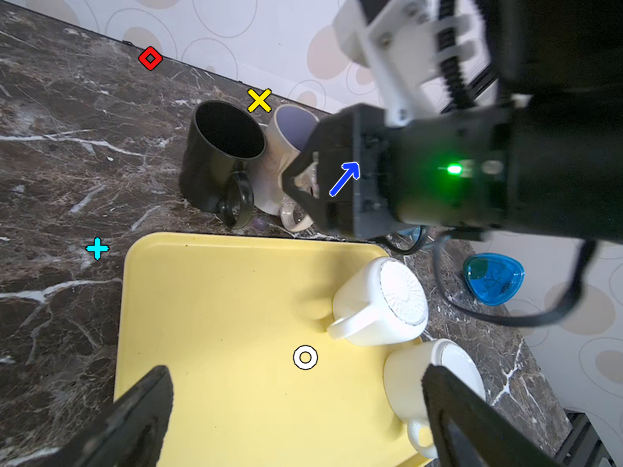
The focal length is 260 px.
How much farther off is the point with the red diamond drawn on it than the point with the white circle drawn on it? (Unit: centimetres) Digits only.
10.0
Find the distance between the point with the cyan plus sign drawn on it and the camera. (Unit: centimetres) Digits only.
24.3
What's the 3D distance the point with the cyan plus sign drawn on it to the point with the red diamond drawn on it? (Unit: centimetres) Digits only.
31.8
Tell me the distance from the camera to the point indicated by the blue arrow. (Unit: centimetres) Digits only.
13.9
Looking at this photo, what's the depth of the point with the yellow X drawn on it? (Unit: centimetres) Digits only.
50.2
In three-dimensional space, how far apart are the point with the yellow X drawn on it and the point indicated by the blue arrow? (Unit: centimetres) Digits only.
43.6
